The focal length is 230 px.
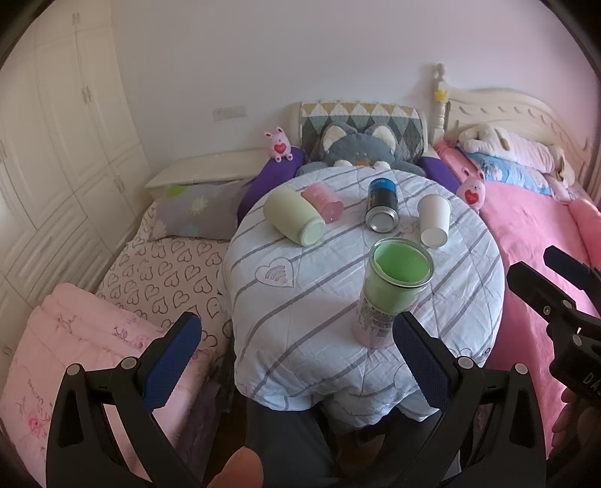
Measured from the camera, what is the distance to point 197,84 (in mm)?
1180

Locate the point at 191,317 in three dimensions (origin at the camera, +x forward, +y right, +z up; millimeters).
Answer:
(97, -49, -33)

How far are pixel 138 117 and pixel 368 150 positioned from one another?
1.829 meters

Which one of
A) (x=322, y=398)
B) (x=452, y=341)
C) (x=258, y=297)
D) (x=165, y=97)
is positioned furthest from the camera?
(x=165, y=97)

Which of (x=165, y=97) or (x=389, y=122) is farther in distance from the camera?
(x=165, y=97)

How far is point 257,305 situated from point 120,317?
644 millimetres

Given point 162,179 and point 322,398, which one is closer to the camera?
point 322,398

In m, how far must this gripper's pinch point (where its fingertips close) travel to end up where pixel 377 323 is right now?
0.141

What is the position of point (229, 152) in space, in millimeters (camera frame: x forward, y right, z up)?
(1535, -477, 685)

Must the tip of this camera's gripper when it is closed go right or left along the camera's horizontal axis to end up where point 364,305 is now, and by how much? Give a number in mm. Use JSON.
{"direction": "right", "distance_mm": 74}

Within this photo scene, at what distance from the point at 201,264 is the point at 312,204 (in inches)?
29.98

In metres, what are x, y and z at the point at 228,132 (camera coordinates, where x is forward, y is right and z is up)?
(1.427, -0.469, 0.800)

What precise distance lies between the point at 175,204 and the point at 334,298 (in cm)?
115.4

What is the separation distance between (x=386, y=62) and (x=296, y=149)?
74.9cm

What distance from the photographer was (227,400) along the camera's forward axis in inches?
29.64

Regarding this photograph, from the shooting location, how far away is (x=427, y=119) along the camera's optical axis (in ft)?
3.485

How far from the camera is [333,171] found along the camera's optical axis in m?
0.616

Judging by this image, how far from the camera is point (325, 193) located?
1.456 ft

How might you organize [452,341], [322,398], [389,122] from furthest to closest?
[389,122], [322,398], [452,341]

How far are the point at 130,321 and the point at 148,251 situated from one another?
627 mm

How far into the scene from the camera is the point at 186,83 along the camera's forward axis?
1.176 metres

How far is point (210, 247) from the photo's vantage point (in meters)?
1.089

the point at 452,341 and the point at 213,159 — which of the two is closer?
the point at 452,341

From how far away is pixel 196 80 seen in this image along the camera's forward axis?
1.161 m

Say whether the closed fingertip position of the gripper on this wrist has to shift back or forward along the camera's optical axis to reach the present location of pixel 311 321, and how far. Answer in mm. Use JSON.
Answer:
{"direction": "forward", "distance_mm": 178}

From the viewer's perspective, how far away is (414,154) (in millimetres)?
1023

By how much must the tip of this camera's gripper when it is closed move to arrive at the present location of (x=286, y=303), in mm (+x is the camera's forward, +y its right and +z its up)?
(204, -14, -47)
